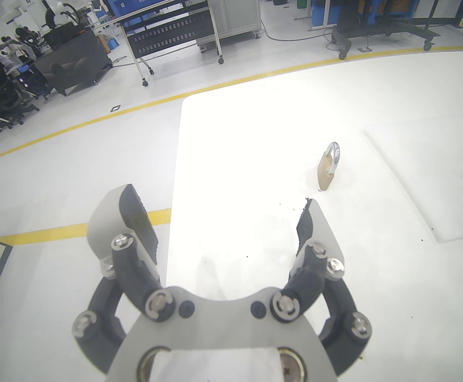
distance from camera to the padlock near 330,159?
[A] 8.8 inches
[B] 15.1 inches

[A]

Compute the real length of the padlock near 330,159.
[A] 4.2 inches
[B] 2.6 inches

[B]

